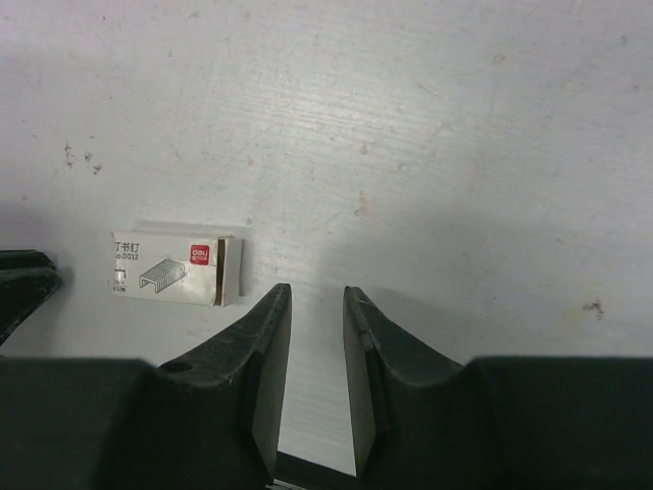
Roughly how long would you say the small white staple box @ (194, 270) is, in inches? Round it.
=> about 2 in
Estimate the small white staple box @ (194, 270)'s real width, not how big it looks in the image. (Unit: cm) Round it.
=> about 3 cm
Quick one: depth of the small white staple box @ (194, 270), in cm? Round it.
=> about 17 cm
